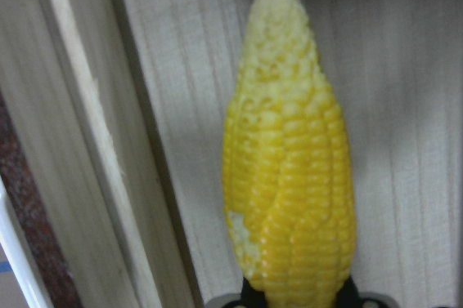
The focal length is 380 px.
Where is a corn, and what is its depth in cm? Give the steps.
Location: (291, 219)
Endpoints: (223, 165), (348, 153)
Size in pixels = √((348 - 223)² + (165 - 153)²) = 126 px
Physical size ≈ 4.0 cm
Depth = focal length · physical size / size in pixels = 380 · 4.0 / 126 = 12.1 cm
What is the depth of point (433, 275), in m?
0.199
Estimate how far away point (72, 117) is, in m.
0.119
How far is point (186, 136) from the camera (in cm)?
17.0
